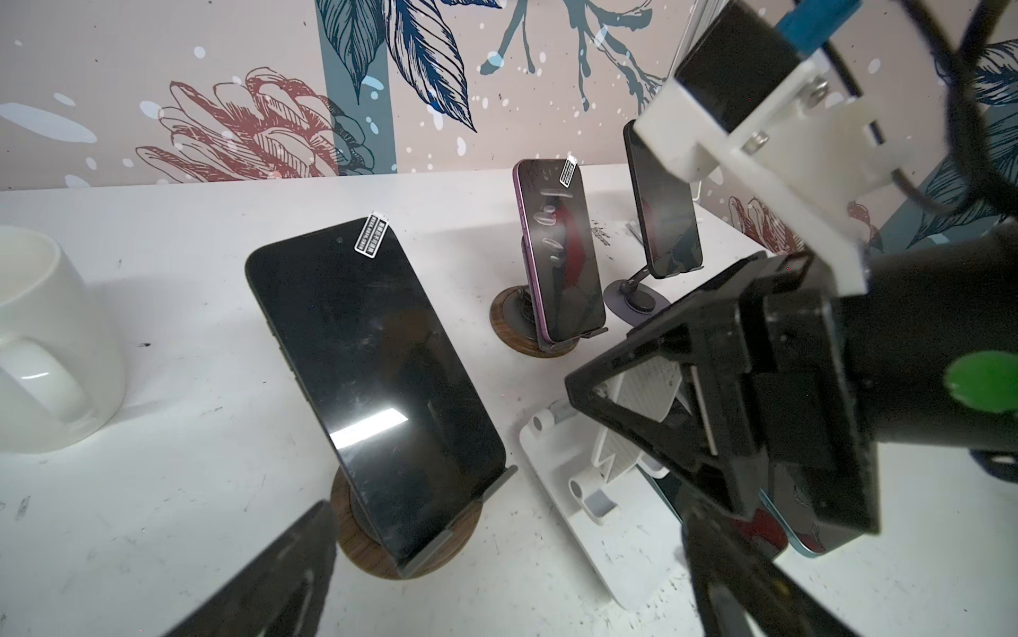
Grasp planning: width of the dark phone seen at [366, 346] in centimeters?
7.0 centimeters.
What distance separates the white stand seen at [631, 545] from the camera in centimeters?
22.2 centimeters.
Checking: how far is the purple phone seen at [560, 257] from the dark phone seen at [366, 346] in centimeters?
18.7 centimeters.
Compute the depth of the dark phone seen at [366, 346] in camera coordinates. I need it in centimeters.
17.3 centimeters.
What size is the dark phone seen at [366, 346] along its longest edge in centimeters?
14.6 centimeters.
